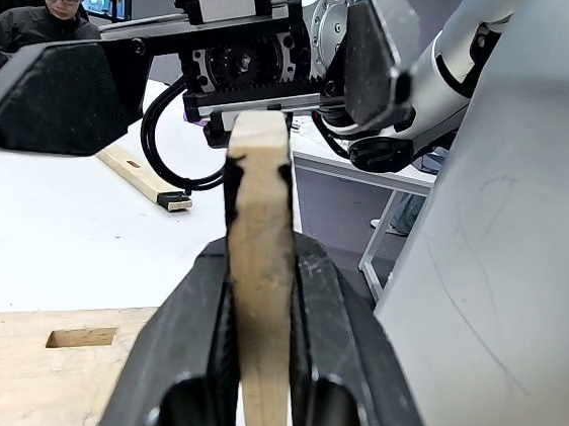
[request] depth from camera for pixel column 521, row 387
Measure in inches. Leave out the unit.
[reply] 3.2
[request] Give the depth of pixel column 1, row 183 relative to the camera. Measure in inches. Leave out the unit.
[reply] 13.9
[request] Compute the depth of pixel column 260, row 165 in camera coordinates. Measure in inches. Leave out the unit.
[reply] 2.7
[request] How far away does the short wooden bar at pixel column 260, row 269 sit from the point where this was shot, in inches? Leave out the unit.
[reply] 2.6
